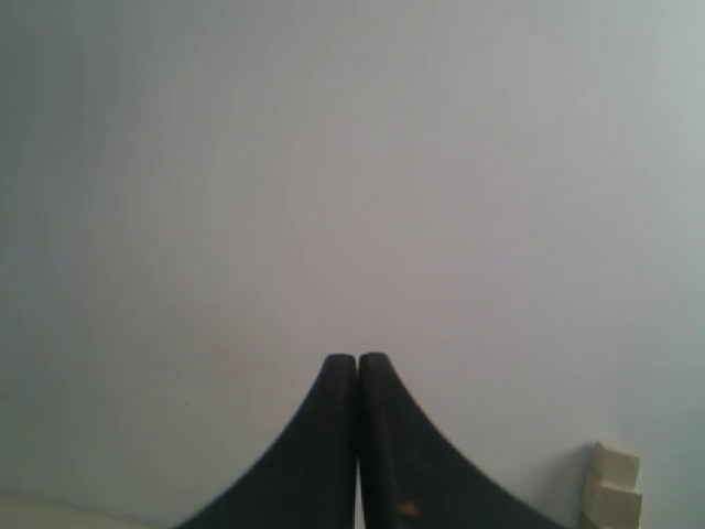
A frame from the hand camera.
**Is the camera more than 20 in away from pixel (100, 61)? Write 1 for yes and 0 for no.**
1

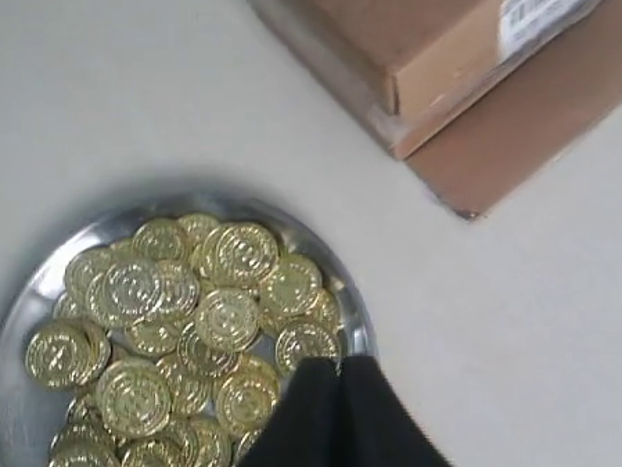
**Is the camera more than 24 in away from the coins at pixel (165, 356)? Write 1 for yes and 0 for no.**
0

